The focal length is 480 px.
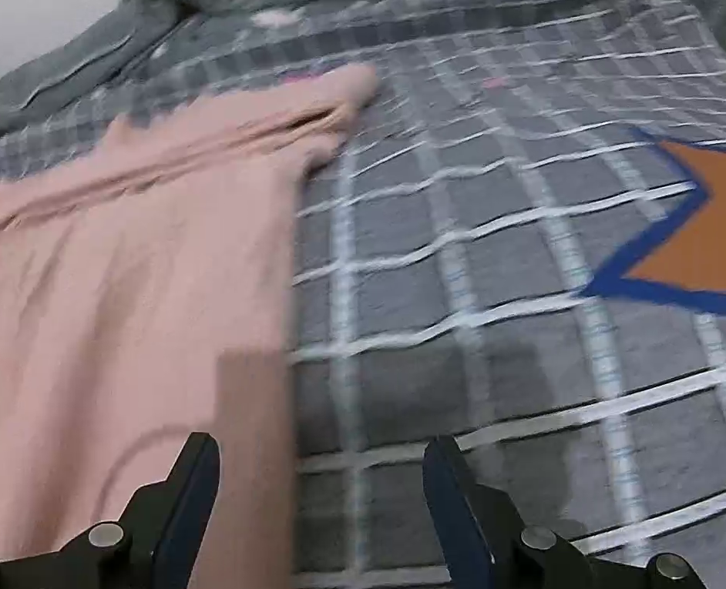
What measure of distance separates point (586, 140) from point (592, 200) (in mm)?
58

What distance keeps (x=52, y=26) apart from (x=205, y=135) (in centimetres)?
99.1

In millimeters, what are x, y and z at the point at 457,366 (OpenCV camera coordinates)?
(29, 22, 142)

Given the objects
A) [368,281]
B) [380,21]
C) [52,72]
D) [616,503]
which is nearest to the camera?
[616,503]

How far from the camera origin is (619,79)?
1.068 ft

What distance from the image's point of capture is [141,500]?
0.08 m

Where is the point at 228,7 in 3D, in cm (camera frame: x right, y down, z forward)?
(-16.6, -38.0, 52.3)

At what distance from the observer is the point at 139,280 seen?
19.0 centimetres

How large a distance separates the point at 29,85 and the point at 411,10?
582 mm

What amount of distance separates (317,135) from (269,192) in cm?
9.1

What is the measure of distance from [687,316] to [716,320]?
12 mm

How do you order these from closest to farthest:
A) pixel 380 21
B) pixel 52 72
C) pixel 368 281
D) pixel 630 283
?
1. pixel 630 283
2. pixel 368 281
3. pixel 380 21
4. pixel 52 72

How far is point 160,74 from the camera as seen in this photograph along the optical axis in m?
0.52

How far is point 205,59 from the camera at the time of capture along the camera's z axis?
50.7cm

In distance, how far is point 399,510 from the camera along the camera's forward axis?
0.12 meters

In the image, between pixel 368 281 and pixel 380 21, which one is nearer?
pixel 368 281

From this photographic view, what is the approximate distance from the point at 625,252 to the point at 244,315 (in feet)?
0.45

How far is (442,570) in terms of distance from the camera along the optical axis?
0.11 meters

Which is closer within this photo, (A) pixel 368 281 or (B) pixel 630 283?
(B) pixel 630 283

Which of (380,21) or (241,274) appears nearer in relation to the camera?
(241,274)

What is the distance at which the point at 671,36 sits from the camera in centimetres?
37.9

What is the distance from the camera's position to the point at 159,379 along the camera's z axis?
15.5 centimetres

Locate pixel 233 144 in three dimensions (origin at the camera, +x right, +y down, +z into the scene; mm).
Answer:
(-83, -100, 294)
